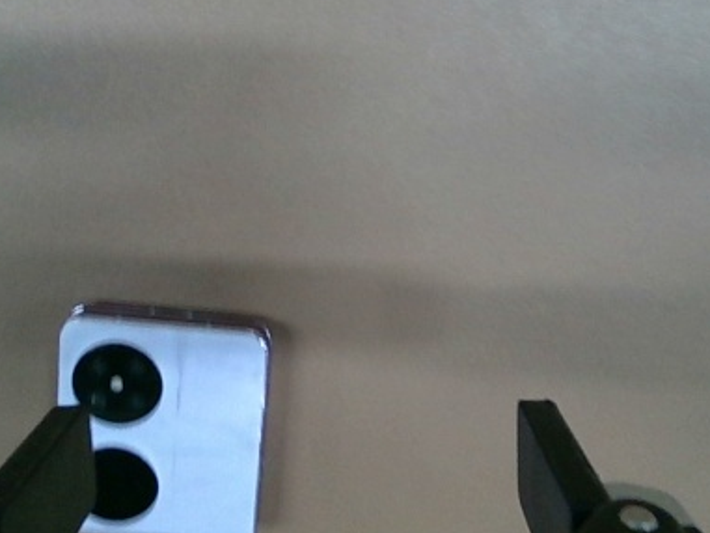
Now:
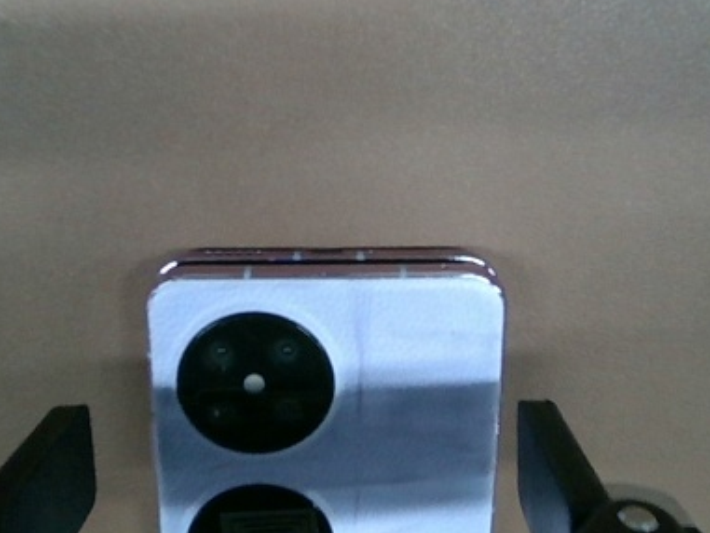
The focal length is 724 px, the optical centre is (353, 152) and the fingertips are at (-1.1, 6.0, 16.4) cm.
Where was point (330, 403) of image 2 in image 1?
[159, 400]
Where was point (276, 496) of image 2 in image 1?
[125, 457]
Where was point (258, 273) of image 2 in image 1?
[125, 321]
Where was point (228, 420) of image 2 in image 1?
[99, 404]
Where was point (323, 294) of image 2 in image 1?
[160, 337]
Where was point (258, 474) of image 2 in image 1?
[115, 439]
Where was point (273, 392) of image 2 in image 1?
[126, 390]
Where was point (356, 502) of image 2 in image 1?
[173, 463]
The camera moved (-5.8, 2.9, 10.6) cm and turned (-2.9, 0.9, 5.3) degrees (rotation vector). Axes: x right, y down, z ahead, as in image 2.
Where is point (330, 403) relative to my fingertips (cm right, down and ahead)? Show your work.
In image 1: (159, 400)
Lens distortion: small
Corrected for the turn = (159, 400) rotated by (2.9, -0.9, -5.3) degrees = (172, 378)
Shift in x = 172 - 330 = -158 px
Pixels from centre = 172 - 353 = -181 px
Depth = (focal length * move right - pixels from centre * move ahead) / shift = (724 * (-5.8) - (-181) * 10.6) / (-158) = (-4199.2 - (-1918.6)) / (-158) = -2280.6 / (-158) = 14.4 cm
Right of the camera = (x - centre x) * depth / focal length = (330 - 353) * 14.4 / 724 = -0.5 cm
Down from the camera = (y - centre y) * depth / focal length = (403 - 152) * 14.4 / 724 = 5.0 cm
From the fingertips = (right, down, depth) - fingertips = (-0.5, 5.0, 14.4) - (-1.1, 6.0, 16.4) = (0.6, -1.0, -2.0) cm
Between the fingers? maybe
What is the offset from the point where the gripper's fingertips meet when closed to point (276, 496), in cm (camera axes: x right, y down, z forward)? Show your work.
In image 1: (125, 457)
Lens distortion: small
Corrected for the turn = (125, 457) rotated by (2.9, -0.9, -5.3) degrees = (144, 436)
Shift in x = 144 - 276 = -132 px
Pixels from centre = 144 - 353 = -209 px
Depth = (focal length * move right - pixels from centre * move ahead) / shift = (724 * (-5.8) - (-209) * 10.6) / (-132) = (-4199.2 - (-2215.4)) / (-132) = -1983.8 / (-132) = 15.0 cm
Right of the camera = (x - centre x) * depth / focal length = (276 - 353) * 15.0 / 724 = -1.6 cm
Down from the camera = (y - centre y) * depth / focal length = (496 - 152) * 15.0 / 724 = 7.1 cm
From the fingertips = (right, down, depth) - fingertips = (-1.6, 7.1, 15.0) - (-1.1, 6.0, 16.4) = (-0.5, 1.1, -1.4) cm
Between the fingers? maybe
